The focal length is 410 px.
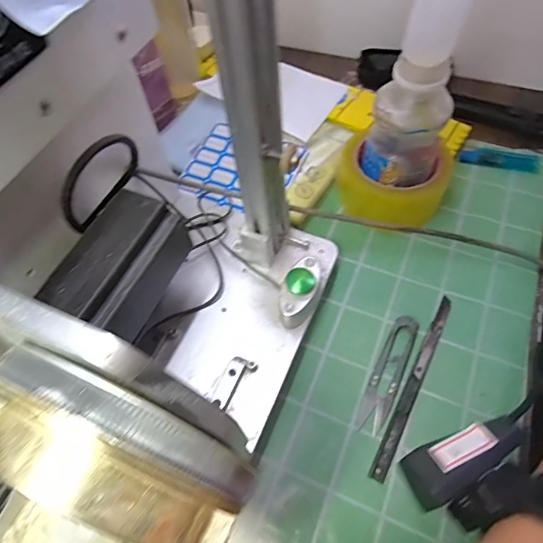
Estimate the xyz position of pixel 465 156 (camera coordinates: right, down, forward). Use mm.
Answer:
(211, -125, 449)

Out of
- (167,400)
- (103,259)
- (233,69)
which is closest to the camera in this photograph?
(167,400)

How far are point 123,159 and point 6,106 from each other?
0.142 m

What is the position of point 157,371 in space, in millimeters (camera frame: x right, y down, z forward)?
(-41, 36, 149)

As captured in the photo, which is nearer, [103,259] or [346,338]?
[103,259]

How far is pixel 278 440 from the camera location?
0.321m

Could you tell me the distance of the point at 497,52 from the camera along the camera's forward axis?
51.0 centimetres

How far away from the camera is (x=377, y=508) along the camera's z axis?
292 mm

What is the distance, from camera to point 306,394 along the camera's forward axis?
1.101 ft

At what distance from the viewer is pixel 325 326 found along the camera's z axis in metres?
0.366

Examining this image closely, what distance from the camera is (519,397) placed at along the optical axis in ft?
1.054

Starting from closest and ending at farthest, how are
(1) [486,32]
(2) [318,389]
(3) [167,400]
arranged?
(3) [167,400]
(2) [318,389]
(1) [486,32]

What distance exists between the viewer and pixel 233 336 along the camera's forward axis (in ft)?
1.134

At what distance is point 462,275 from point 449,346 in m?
0.073

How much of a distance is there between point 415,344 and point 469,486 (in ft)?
0.447

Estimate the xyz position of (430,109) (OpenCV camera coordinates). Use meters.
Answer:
(0.126, -0.128, 0.328)

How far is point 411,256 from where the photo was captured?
39.6 centimetres

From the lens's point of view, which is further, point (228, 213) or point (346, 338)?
point (228, 213)

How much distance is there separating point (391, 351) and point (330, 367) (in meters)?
0.053

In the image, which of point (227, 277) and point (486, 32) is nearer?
point (227, 277)

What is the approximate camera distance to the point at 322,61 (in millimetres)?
584

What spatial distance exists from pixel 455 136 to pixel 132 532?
0.469m

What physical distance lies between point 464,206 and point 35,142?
380 mm
